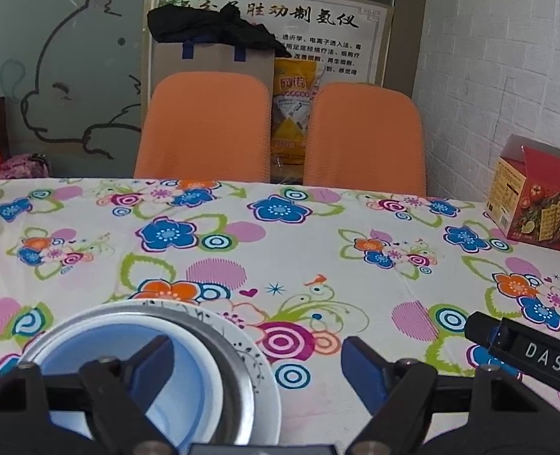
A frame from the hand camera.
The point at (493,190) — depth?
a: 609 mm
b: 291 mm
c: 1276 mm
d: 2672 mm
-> a: 609 mm
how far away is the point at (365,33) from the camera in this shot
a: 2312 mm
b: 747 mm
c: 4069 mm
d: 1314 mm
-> d: 1314 mm
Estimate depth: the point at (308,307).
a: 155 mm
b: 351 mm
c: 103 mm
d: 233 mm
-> b: 351 mm
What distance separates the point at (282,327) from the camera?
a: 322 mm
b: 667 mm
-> a: 322 mm
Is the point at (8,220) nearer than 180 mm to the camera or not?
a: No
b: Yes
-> a: No
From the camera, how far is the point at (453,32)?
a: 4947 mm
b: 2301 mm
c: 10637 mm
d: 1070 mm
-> d: 1070 mm
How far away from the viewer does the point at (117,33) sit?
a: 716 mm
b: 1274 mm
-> b: 1274 mm
